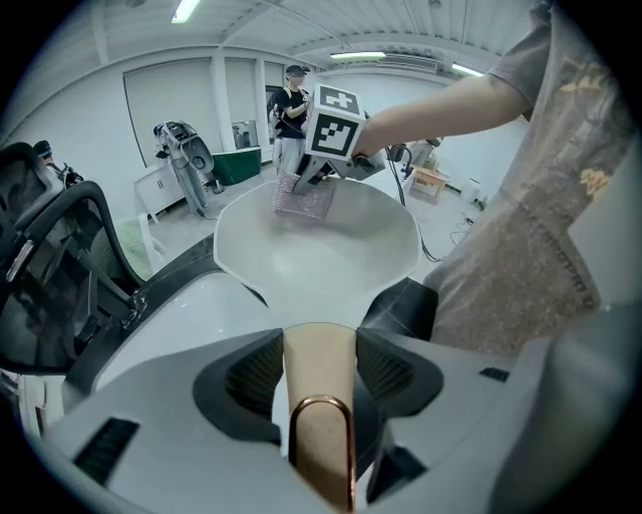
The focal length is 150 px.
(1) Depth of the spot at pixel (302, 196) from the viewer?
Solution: 30.8cm
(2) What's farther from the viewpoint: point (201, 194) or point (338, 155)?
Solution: point (201, 194)
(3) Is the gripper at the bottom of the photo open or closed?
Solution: Closed around a handle.
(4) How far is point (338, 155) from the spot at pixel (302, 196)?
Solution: 13.9cm
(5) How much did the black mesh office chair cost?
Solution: The photo can't show what the chair cost.
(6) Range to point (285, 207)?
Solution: 31.2cm
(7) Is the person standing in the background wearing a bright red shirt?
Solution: No, it's dark.
